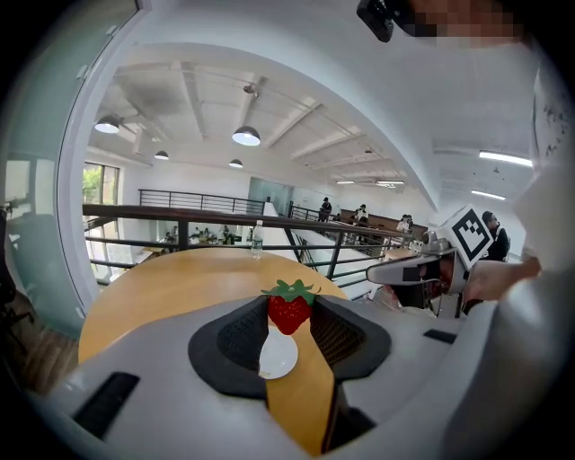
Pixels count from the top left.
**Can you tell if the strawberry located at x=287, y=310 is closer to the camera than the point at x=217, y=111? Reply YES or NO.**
YES

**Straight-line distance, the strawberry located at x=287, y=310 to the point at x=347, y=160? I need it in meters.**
6.245

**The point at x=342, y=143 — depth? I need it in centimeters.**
402.5

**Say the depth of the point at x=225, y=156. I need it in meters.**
5.235

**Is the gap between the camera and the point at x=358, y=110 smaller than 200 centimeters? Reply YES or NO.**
YES

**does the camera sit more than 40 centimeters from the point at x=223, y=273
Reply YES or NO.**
YES

